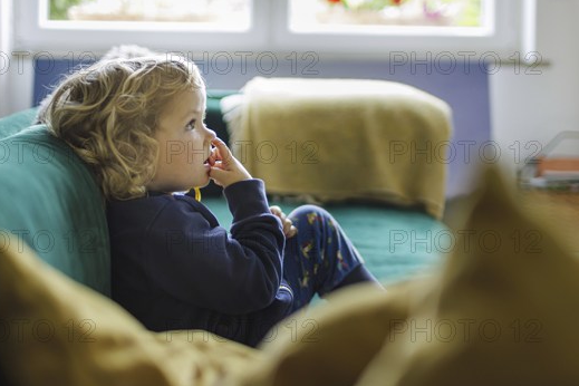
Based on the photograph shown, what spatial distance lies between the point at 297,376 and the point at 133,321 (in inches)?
8.3

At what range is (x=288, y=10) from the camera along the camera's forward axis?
363cm

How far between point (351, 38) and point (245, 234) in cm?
239

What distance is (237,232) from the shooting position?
4.49 ft

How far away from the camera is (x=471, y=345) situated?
1.65 ft

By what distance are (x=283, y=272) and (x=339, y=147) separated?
1.25 meters

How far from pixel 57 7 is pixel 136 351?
10.3ft

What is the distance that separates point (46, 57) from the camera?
3.50m

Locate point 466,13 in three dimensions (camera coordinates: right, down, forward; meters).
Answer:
(0.75, -0.75, 3.71)

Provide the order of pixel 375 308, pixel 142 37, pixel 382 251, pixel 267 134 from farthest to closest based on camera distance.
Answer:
pixel 142 37 > pixel 267 134 > pixel 382 251 > pixel 375 308

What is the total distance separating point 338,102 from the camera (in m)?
2.82

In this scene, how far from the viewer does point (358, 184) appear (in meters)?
2.76

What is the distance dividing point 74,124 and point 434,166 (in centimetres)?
164

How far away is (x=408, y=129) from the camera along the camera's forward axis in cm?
281

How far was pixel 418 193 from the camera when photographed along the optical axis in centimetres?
281

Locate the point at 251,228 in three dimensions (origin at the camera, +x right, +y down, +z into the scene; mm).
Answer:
(-58, 54, 1356)

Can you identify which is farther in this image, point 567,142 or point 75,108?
point 567,142

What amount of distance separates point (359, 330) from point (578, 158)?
116 inches

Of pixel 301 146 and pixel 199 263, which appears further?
pixel 301 146

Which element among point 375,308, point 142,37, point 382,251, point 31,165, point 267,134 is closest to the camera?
point 375,308

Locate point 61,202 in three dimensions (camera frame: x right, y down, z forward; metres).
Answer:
(-0.32, 0.01, 1.22)

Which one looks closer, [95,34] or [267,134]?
[267,134]

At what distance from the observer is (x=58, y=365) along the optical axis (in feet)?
2.35
